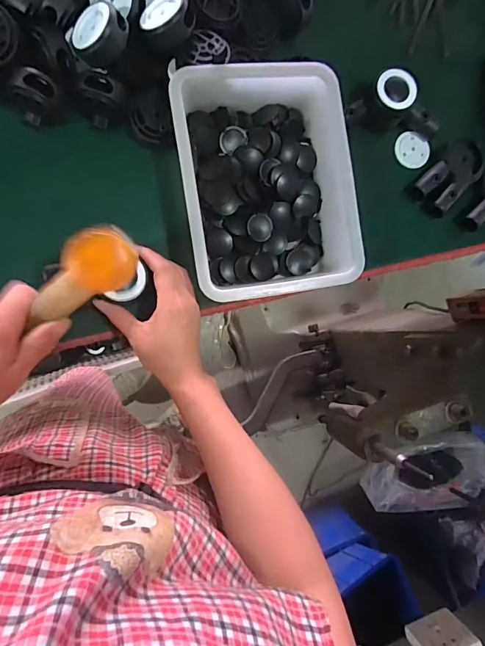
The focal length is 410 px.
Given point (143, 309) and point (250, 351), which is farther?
point (250, 351)

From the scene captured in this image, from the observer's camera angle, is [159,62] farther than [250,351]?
No

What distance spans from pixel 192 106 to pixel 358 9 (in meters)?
0.26

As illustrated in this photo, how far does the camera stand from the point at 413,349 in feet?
2.46

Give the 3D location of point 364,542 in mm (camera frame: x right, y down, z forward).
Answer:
(352, 637, 1196)

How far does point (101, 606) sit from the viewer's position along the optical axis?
195mm

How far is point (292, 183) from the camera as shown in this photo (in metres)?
0.46

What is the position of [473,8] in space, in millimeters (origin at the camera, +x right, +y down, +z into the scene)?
(293, -399, 524)

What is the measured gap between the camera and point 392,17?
51.6 centimetres

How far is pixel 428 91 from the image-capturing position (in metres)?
0.52

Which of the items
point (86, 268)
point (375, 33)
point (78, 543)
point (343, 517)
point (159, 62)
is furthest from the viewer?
point (343, 517)

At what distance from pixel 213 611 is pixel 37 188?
44.1cm

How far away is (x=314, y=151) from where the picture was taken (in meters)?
0.47

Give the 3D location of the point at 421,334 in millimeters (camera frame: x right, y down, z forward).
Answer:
(326, 21, 753)

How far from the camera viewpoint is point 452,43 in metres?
0.52

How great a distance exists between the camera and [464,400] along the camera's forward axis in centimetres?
56.0

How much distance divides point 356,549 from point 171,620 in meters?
1.10

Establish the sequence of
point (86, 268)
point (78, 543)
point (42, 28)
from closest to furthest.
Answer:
point (78, 543)
point (86, 268)
point (42, 28)

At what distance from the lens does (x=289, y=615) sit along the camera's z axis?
250 millimetres

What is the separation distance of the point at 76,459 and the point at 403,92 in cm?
52.0

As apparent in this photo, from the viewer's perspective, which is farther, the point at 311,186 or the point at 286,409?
the point at 286,409

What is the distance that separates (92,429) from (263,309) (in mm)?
885

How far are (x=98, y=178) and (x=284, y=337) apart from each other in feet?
2.83
